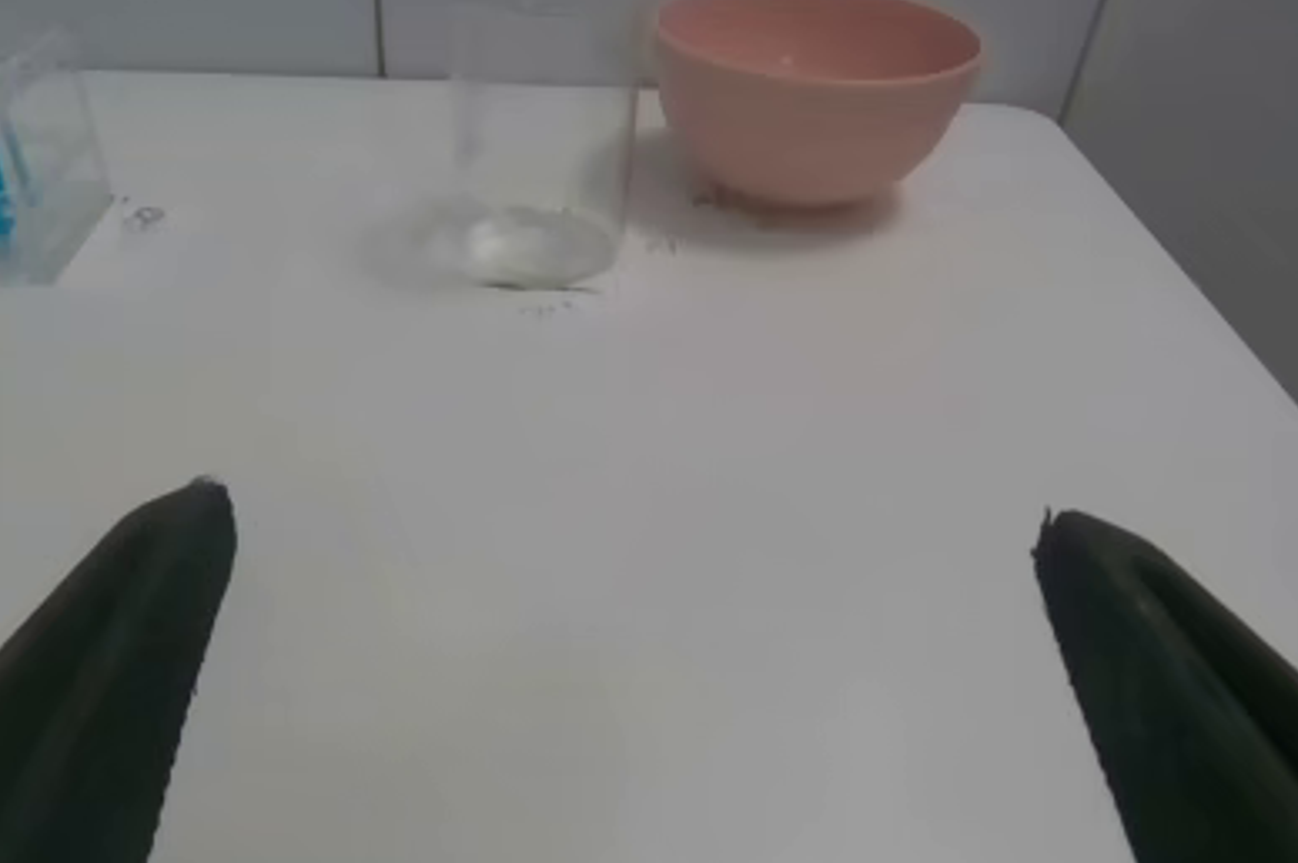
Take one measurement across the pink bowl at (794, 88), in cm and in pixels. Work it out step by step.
Real size ≈ 12.7 cm
Edge pixels: (660, 95), (965, 95)
Size in the image = 965 - 660 = 305 px
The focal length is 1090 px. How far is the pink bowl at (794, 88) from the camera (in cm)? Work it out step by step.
Distance = focal length · real size / size in the image = 1090 · 12.7 / 305 = 45.4 cm
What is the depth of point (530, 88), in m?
0.401
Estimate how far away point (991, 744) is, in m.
0.278
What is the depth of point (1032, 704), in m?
0.289
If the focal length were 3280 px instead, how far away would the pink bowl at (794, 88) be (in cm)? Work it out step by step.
Distance = focal length · real size / size in the image = 3280 · 12.7 / 305 = 136.6 cm
